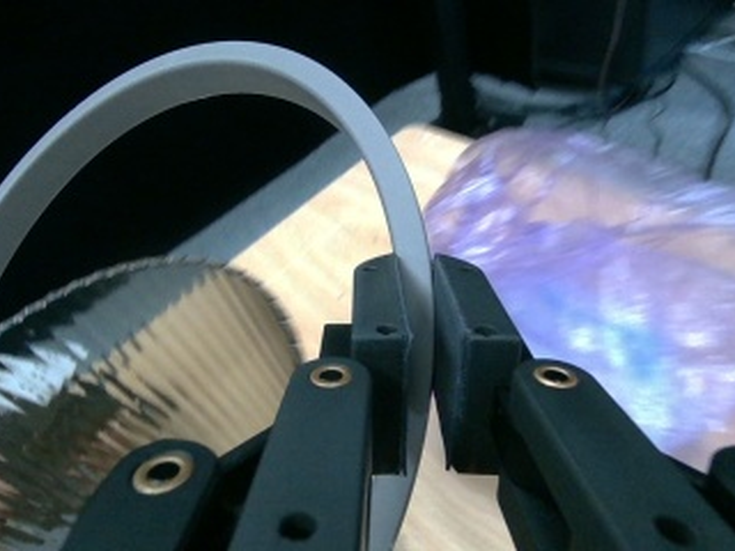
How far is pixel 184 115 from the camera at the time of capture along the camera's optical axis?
4.112 ft

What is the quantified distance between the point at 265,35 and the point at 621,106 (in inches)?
43.72

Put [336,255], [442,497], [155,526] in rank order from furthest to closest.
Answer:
[336,255], [442,497], [155,526]

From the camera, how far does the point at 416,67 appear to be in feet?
5.617

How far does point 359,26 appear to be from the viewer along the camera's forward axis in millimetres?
1472

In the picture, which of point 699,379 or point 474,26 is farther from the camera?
point 474,26

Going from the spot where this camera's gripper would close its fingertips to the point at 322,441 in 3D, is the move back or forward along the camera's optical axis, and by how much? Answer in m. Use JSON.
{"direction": "back", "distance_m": 0.054}

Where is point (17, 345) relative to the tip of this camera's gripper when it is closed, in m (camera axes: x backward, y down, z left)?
(-0.127, 0.028, 0.178)

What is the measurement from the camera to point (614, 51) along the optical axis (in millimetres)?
1431

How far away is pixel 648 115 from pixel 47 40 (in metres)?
1.597

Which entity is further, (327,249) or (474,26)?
(474,26)

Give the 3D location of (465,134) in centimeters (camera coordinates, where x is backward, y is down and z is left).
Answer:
(-169.4, -47.9, -33.1)

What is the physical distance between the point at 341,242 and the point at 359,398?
54.8 centimetres

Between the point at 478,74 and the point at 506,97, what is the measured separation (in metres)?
0.122

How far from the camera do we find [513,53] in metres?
1.582

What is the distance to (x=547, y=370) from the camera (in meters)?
0.072

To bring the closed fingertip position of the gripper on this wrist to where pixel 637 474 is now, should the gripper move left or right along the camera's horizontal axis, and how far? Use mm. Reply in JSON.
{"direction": "right", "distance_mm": 21}

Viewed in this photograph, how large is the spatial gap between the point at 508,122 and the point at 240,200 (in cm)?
90.7

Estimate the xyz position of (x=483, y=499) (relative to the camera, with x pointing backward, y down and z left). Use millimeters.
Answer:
(-370, 166, -86)

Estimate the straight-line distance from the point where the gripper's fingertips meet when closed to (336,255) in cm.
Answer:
48.6

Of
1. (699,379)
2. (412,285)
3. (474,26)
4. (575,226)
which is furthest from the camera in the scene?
(474,26)

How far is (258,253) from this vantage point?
2.109 ft

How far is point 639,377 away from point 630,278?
0.241 ft

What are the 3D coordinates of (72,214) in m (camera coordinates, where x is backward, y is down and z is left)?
(-1.180, -0.145, 0.704)

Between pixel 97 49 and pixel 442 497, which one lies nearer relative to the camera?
pixel 442 497

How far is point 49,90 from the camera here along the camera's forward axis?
1.023 metres

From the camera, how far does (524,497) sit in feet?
0.230
